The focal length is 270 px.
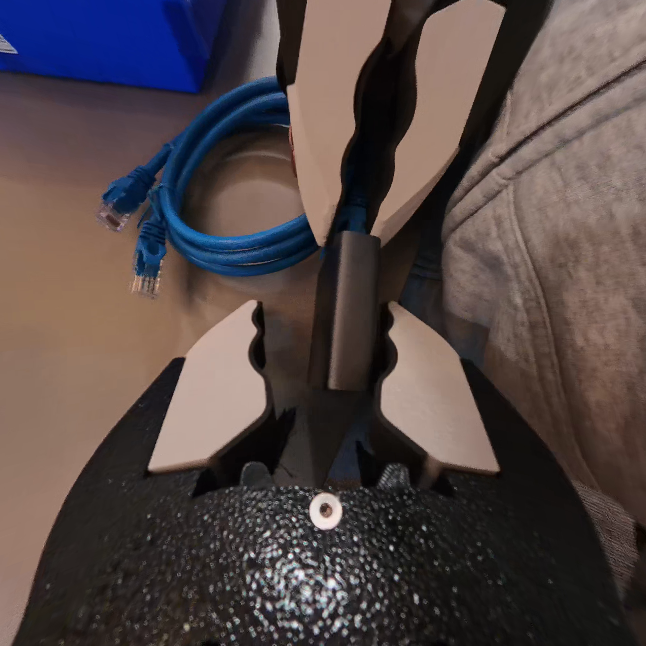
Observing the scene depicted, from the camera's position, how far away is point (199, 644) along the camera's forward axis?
0.036 metres

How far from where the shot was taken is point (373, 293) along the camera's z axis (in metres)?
0.100

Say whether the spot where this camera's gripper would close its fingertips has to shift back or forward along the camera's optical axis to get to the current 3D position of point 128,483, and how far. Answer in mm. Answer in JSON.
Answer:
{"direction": "back", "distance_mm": 87}

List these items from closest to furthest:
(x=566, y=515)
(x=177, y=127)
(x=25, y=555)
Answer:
(x=566, y=515) → (x=25, y=555) → (x=177, y=127)

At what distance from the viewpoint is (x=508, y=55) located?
0.095m

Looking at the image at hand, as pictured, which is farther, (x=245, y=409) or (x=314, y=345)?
(x=314, y=345)

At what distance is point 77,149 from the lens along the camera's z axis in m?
0.174

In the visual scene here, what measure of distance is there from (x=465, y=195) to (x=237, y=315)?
0.334 ft

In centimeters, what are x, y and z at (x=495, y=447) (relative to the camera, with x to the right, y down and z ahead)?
(4.1, 3.0, 6.5)

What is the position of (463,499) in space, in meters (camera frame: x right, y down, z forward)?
(0.029, 0.036, 0.055)

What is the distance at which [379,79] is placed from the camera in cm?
12.7

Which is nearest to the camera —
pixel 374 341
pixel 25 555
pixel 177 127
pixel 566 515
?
pixel 566 515

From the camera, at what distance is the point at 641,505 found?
0.090 metres

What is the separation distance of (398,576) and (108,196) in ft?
0.630

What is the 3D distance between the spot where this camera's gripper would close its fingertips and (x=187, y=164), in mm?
110

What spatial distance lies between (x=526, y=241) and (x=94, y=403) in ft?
0.666

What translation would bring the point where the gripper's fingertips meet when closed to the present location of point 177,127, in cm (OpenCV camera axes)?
(-9.6, -11.9, 3.5)

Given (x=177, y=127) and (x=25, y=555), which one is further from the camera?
(x=177, y=127)

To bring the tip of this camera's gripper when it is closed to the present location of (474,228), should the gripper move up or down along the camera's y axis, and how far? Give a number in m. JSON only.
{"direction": "up", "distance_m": 0.026}

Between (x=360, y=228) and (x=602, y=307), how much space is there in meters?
0.082

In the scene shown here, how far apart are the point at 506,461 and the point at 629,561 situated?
0.147 metres

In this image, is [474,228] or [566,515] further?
[474,228]

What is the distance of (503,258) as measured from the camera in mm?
98

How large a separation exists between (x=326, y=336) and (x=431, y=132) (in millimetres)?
85

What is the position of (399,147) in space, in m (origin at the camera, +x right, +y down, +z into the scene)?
(0.028, -0.066, 0.101)

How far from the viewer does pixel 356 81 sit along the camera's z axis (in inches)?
3.68

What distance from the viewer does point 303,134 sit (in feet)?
0.319
